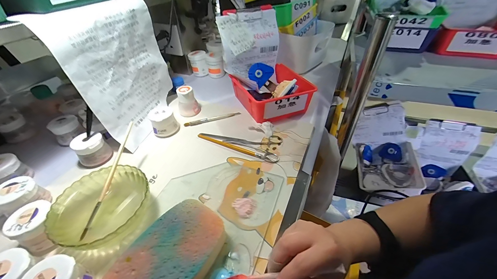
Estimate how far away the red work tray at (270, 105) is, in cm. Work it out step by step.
Opposite edges: (238, 100), (314, 84)
True size parallel to the image plane ≈ 19.2 cm
Size in the image = √((314 - 238)² + (100 - 84)²) = 78 px
Focal length ≈ 210 px
Depth = focal length · true size / size in the image = 210 · 19.2 / 78 = 51.7 cm
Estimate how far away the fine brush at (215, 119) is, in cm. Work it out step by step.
Opposite edges: (184, 125), (240, 113)
True size parallel to the image plane ≈ 13.7 cm
Size in the image = √((240 - 184)² + (125 - 113)²) = 57 px
Depth = focal length · true size / size in the image = 210 · 13.7 / 57 = 50.5 cm
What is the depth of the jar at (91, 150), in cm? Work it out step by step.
Opposite edges: (81, 133), (102, 165)
True size parallel to the image plane ≈ 7.1 cm
Size in the image = √((102 - 81)² + (165 - 133)²) = 38 px
Depth = focal length · true size / size in the image = 210 · 7.1 / 38 = 39.2 cm
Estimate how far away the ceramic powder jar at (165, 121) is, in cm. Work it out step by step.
Opposite edges: (156, 107), (171, 136)
True size parallel to the image plane ≈ 7.1 cm
Size in the image = √((171 - 156)² + (136 - 107)²) = 33 px
Depth = focal length · true size / size in the image = 210 · 7.1 / 33 = 45.2 cm
